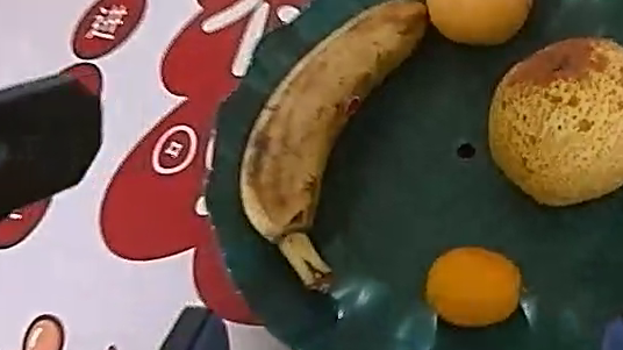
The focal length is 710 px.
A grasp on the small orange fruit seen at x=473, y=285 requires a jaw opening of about 4 cm.
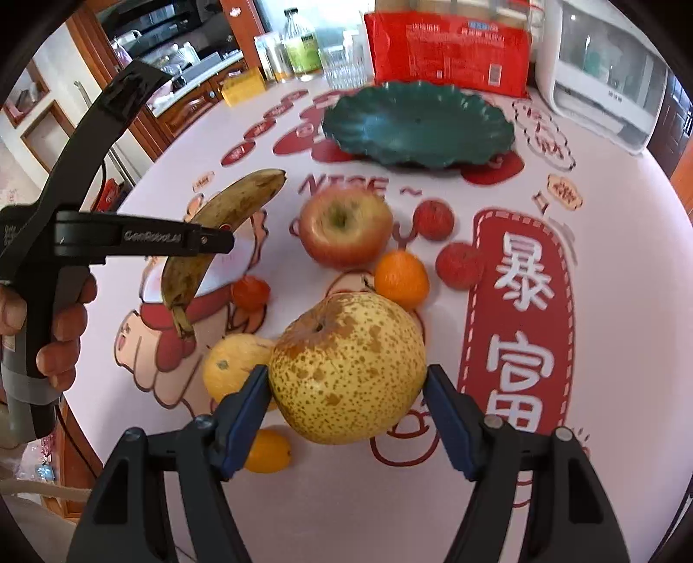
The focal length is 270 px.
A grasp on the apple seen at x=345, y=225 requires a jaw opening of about 6 cm.
